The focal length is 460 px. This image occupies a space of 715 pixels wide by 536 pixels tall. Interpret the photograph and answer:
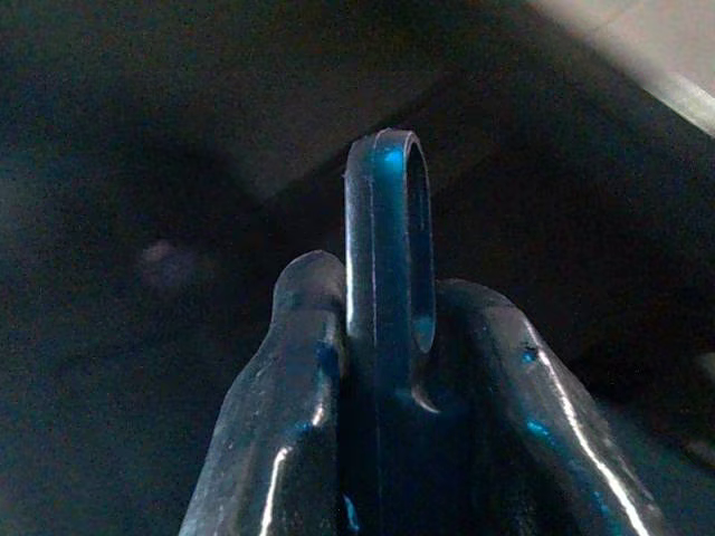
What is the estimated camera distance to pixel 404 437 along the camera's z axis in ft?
0.215

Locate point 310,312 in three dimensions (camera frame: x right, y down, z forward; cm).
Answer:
(-0.8, 0.7, 7.5)

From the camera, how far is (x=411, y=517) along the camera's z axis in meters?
0.065

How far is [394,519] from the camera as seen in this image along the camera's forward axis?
65 mm

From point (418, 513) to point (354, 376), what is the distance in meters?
0.021

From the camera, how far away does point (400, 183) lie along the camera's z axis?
0.253 ft

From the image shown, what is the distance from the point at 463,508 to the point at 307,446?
0.027 m

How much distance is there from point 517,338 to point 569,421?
1.4 cm

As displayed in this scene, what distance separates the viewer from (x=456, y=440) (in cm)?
6.5

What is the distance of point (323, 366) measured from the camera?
6.4 cm

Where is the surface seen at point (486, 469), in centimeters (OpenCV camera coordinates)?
(1.7, 2.7, 6.1)

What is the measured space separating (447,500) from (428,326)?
2.6 centimetres

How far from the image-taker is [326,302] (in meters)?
0.078

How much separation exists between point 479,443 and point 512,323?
0.063 feet

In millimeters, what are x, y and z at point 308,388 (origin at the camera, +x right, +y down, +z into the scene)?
(-7, 16, 60)

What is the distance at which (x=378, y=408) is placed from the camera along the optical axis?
0.219ft

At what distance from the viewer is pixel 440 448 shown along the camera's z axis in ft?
0.214
